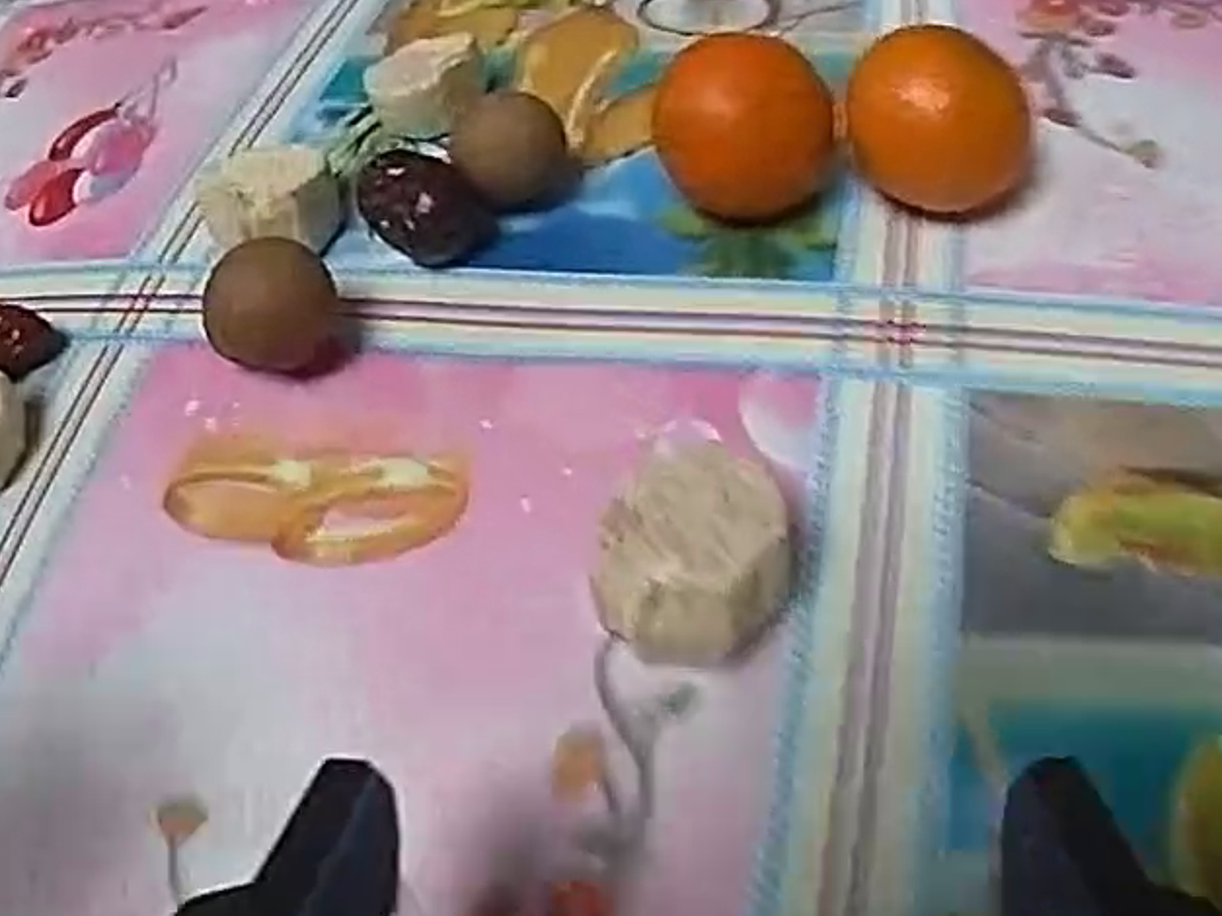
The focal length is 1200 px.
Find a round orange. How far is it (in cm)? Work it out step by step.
Pixel: (745, 115)
Edge pixels: (743, 32), (743, 223)
Size in the image = 223 − 32 = 191 px
True size ≈ 3.2 cm
Depth = focal length × true size / size in the image = 1200 × 3.2 / 191 = 20.1 cm
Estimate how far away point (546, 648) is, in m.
0.157
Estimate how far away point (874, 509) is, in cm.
16.5
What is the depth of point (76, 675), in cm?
15.9
